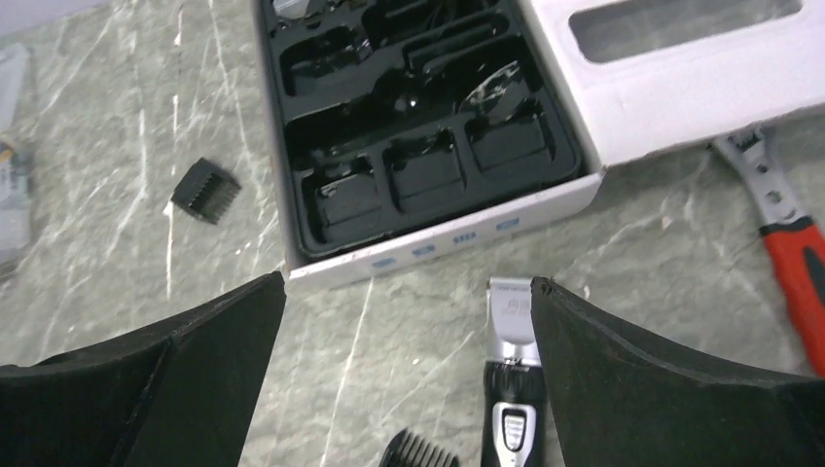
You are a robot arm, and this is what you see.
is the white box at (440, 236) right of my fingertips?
Yes
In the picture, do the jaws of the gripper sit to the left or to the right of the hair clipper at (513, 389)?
left
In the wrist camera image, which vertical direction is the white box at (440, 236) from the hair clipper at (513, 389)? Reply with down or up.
up
